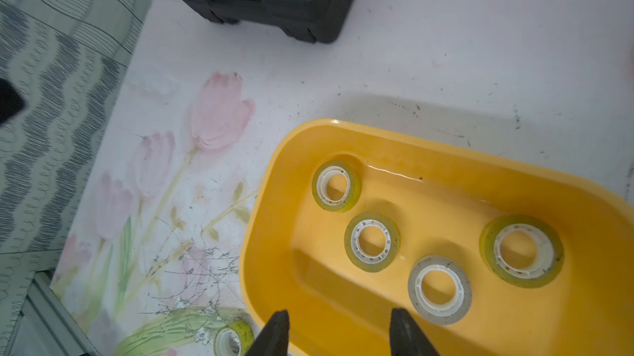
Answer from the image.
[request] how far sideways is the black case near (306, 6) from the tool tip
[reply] Around 3.1 cm to the left.
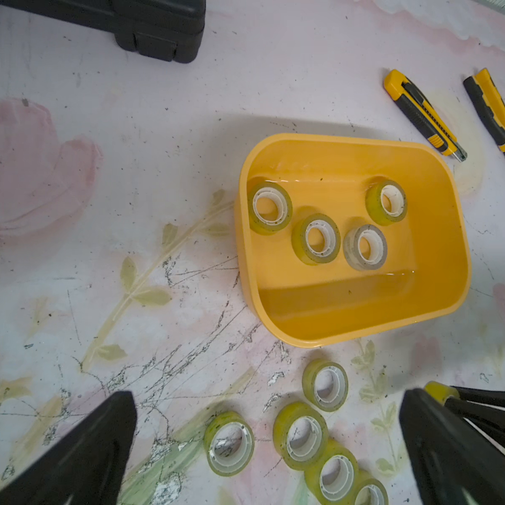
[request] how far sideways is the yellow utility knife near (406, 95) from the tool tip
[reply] Around 18.0 cm to the right.
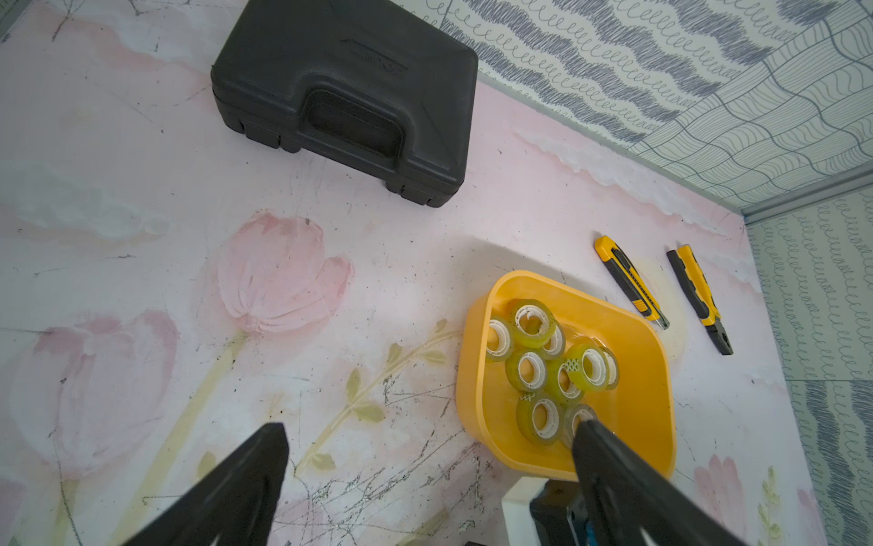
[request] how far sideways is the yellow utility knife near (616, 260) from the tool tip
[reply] Around 26.3 cm to the right.
